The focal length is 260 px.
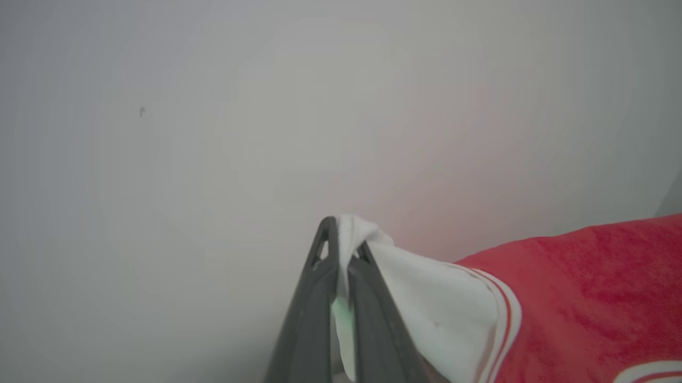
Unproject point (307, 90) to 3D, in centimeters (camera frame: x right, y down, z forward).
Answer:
(-2.9, -8.0, 22.3)

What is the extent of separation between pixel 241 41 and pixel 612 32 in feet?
1.209

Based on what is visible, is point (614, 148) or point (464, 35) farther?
point (614, 148)

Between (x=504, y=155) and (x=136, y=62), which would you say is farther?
(x=504, y=155)

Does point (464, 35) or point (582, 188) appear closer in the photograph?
point (464, 35)

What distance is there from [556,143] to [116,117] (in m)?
0.475

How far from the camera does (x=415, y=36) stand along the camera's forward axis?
24.5cm

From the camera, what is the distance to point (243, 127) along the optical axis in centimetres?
23.9

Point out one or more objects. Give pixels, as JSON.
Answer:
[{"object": "garment", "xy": [586, 288]}]

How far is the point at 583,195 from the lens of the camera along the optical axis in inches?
13.74

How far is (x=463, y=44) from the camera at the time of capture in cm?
23.1

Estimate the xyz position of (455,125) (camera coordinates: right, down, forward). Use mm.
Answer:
(114, -58, 261)

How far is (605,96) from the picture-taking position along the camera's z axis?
27.6 cm

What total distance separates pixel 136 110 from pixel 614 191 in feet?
1.989

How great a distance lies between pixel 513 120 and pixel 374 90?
15.6 centimetres

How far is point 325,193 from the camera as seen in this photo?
27.3 cm

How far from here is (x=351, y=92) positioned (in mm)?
230

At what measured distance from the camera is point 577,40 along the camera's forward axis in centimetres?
24.3
